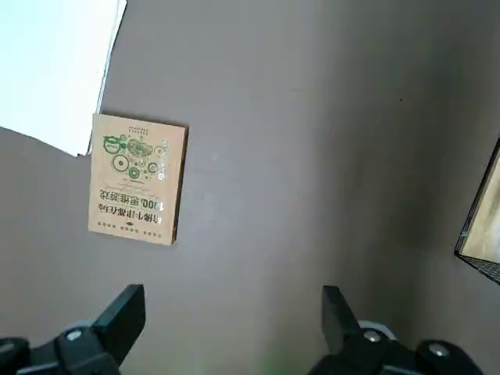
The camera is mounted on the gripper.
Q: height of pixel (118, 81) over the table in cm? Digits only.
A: 0.0
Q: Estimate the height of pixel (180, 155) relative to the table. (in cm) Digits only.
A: 1.7
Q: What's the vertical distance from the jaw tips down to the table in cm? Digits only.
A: 42.3
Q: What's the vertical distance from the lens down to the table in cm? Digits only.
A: 56.4
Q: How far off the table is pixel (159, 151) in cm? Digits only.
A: 1.9
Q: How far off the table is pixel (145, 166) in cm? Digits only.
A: 1.8
